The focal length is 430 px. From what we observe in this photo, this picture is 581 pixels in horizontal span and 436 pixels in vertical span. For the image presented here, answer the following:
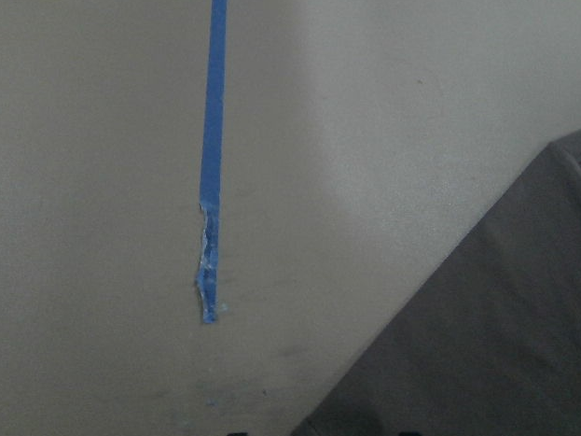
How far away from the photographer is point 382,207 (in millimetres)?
217

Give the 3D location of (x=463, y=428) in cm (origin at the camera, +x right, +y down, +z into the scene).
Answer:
(6.8, 8.3, 16.9)

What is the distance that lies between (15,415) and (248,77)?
0.20 m

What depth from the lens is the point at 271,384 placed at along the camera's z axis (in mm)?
175

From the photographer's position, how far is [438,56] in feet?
0.90

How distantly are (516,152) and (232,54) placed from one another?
175mm

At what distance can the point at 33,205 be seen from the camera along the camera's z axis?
0.692ft

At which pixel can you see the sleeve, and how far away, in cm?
(478, 358), 18.3 cm

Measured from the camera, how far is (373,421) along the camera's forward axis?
169mm

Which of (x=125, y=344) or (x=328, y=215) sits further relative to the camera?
(x=328, y=215)

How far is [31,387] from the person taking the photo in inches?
6.72

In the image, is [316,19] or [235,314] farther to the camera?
[316,19]

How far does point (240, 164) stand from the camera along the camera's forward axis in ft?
0.74

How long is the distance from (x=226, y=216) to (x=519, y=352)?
145 mm

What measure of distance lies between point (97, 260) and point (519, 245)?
0.20 meters

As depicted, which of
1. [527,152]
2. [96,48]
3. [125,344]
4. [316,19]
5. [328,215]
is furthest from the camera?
[316,19]

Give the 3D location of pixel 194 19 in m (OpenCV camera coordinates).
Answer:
(-0.062, -0.129, 0.282)

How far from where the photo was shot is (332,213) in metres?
0.21
